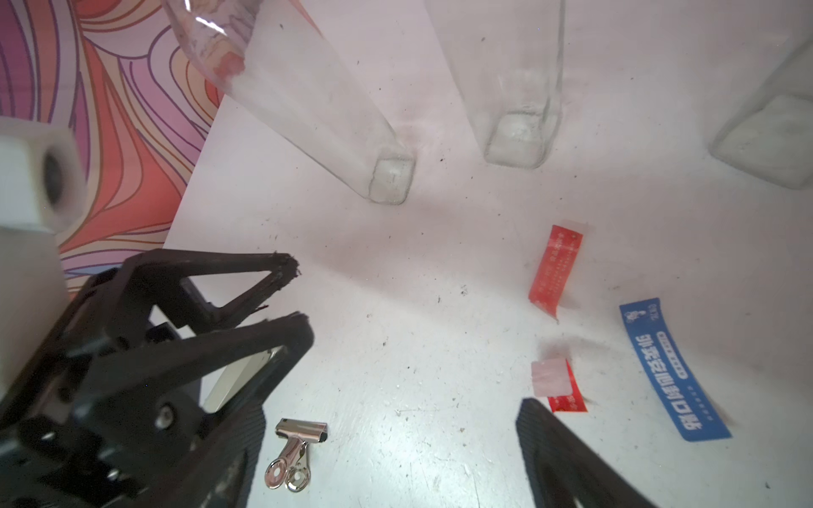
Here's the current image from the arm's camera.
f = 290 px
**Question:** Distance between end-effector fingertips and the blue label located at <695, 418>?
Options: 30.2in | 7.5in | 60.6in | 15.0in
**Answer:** 7.5in

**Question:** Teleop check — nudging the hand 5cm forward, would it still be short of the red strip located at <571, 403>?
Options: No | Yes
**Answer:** Yes

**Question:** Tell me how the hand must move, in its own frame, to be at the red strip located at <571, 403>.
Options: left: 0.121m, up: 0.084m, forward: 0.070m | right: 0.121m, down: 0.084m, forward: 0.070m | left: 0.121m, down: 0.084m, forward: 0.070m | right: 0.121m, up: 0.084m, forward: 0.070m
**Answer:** right: 0.121m, down: 0.084m, forward: 0.070m

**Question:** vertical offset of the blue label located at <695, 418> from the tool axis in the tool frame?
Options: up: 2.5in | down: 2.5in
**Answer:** down: 2.5in

